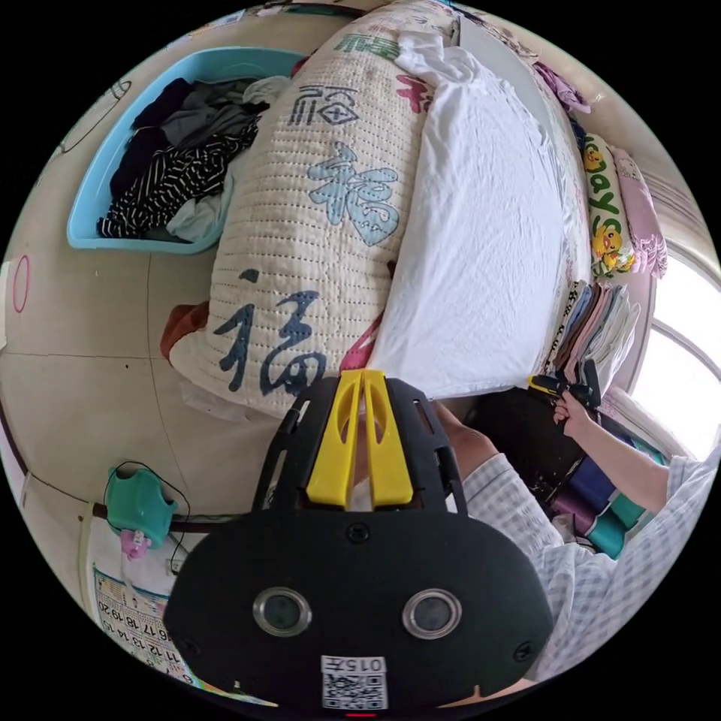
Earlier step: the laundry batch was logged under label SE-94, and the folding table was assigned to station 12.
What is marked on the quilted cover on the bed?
It has large Chinese characters in several colours along with rows of stitching.
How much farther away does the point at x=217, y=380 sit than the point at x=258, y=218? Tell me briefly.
Roughly 0.035 meters farther from the camera.
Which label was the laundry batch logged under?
The laundry batch was logged under label SE-94.
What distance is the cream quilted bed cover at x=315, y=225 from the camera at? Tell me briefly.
Estimated at 0.126 meters.
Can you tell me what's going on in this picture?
A fisheye view shows a black gripper with yellow jaws by a bed where a white garment is laid out, with a tub of clothes nearby and a person's hand holding another gripper.
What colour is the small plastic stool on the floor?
Teal green
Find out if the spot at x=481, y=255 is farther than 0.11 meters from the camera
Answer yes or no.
yes
